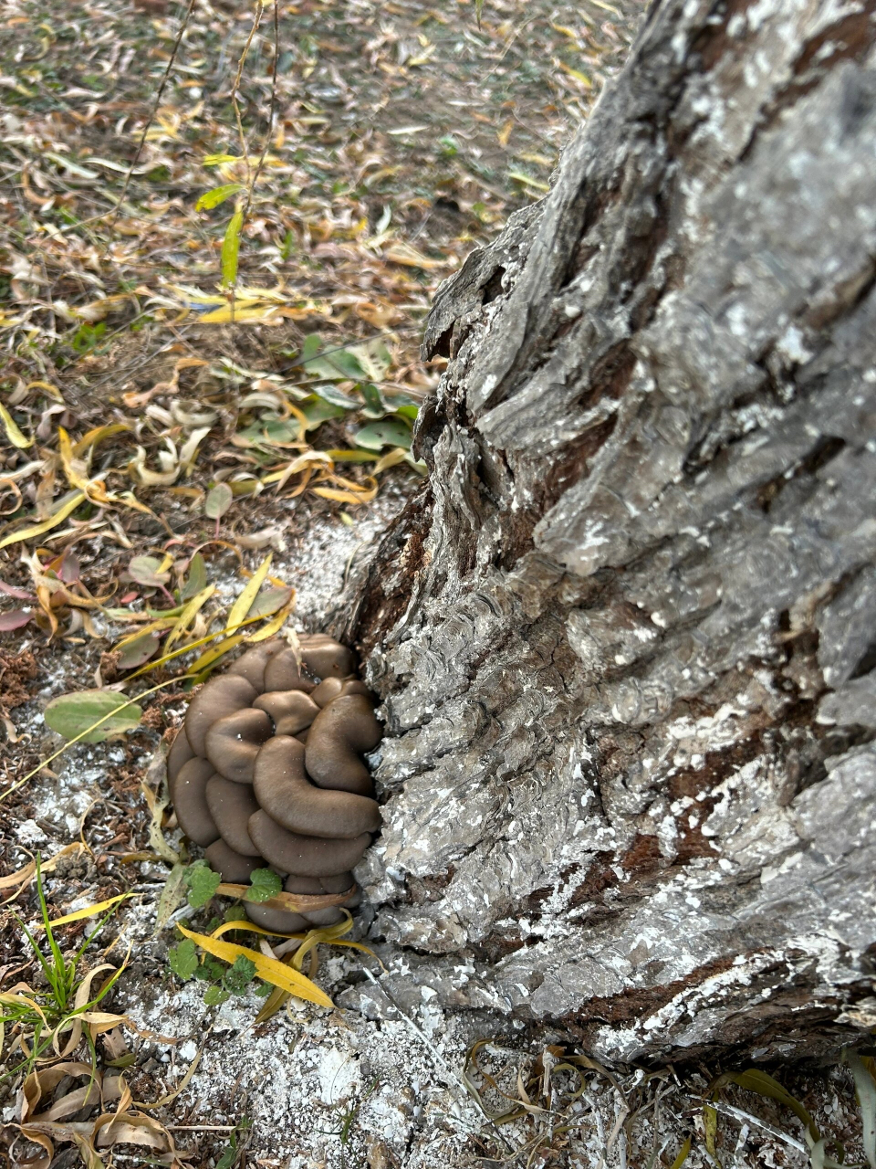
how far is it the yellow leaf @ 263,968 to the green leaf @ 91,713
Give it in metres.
0.187 metres
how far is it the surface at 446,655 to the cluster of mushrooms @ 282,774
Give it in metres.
0.110 metres
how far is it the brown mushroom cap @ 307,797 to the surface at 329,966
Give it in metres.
0.105 metres
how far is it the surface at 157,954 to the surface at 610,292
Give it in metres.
0.420 metres
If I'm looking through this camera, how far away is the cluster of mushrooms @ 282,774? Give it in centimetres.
58.7 centimetres
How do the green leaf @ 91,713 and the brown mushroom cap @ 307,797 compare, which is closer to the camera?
the brown mushroom cap
